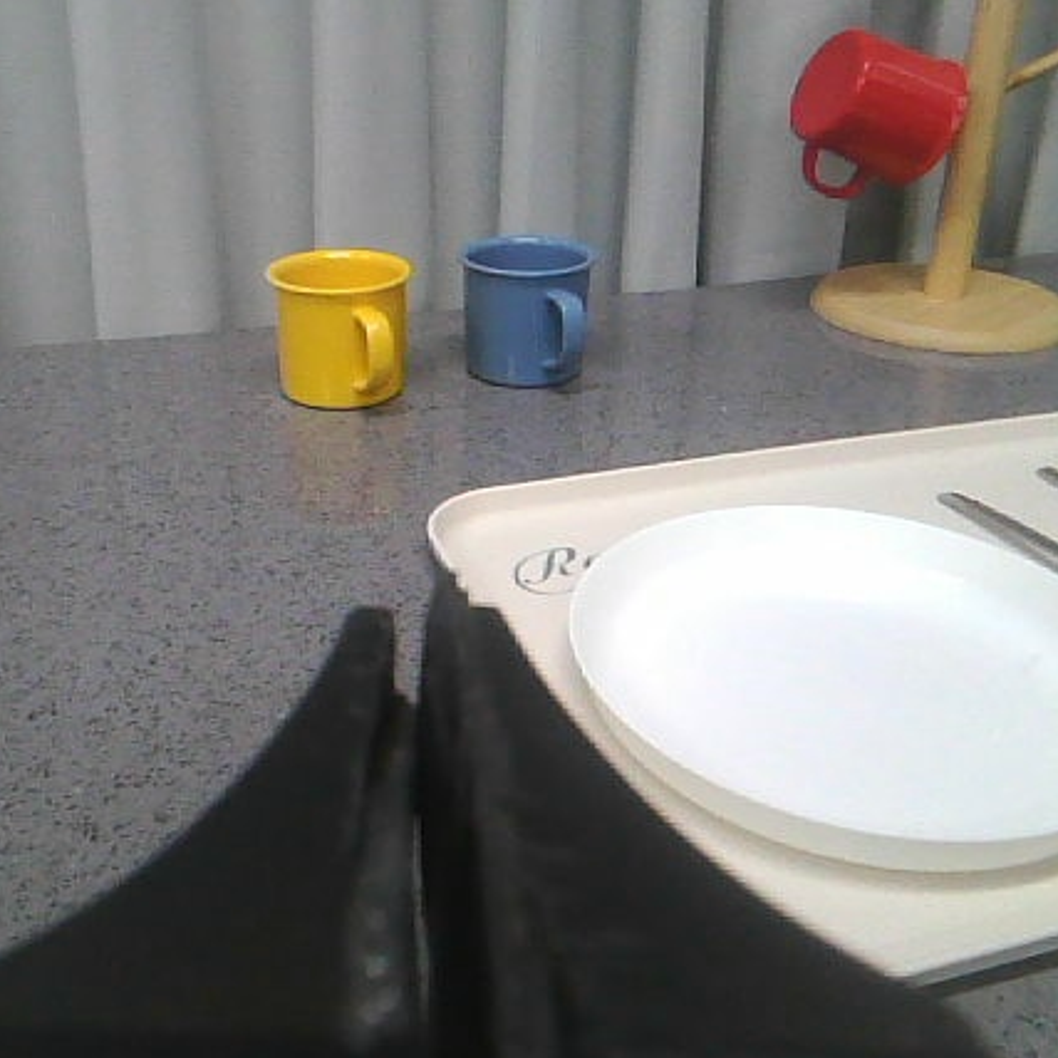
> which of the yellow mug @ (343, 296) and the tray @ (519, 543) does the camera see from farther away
the yellow mug
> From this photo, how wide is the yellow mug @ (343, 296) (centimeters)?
6.7 centimeters
